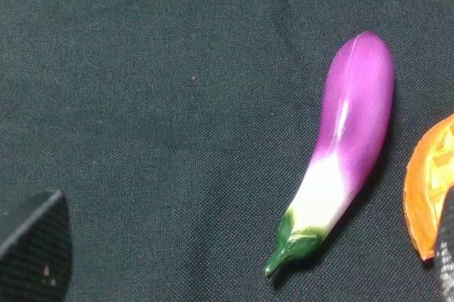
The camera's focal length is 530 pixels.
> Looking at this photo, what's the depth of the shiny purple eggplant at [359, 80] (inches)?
14.5 in or so.
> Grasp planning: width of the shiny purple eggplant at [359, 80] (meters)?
Maybe 0.040 m.
